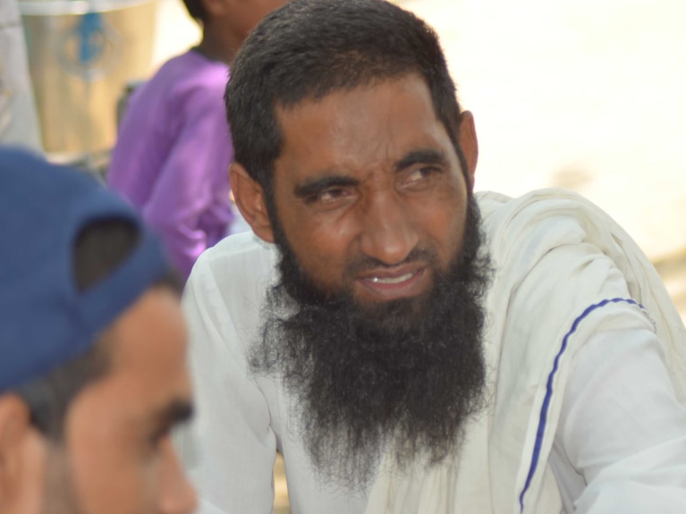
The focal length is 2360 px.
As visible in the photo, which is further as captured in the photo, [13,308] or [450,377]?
[450,377]

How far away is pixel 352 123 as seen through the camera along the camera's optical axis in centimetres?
537

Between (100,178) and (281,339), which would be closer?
(281,339)

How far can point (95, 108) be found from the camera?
58.9 feet

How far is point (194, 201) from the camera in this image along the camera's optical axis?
339 inches

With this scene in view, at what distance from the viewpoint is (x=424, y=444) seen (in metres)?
5.46

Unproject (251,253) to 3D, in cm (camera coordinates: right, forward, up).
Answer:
(-25, 637, 1)

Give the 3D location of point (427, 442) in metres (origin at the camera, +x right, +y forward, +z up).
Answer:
(0.20, 5.42, -0.43)

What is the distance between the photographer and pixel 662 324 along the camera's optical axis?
18.4 feet

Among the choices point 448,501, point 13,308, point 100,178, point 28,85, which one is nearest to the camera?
point 13,308

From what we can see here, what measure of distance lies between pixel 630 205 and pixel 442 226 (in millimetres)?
9629

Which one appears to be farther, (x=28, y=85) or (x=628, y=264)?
(x=28, y=85)

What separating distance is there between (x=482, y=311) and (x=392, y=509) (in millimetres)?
526

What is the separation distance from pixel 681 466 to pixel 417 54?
1541 millimetres

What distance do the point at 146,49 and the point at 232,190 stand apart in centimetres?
1185

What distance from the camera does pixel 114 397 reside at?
258 centimetres

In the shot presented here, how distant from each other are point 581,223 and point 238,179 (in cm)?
95

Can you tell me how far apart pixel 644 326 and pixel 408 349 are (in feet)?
2.34

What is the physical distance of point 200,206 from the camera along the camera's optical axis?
8663 millimetres

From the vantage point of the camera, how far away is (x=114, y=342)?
2.57m

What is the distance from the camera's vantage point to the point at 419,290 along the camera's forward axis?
17.8 ft

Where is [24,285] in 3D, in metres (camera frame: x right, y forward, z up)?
(-0.33, 2.42, -0.03)

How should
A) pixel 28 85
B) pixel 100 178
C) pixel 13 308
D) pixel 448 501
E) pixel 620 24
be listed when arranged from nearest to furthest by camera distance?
pixel 13 308
pixel 448 501
pixel 28 85
pixel 100 178
pixel 620 24
